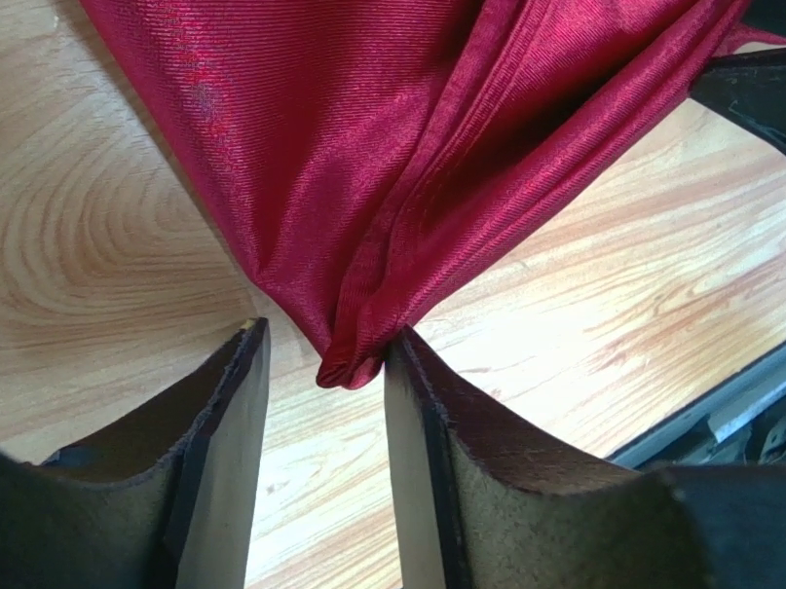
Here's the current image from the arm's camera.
The remaining forward travel before the fingers are even with the red fabric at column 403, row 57 is 4.4 centimetres.
In the photo, the red fabric is found to the right of the gripper.
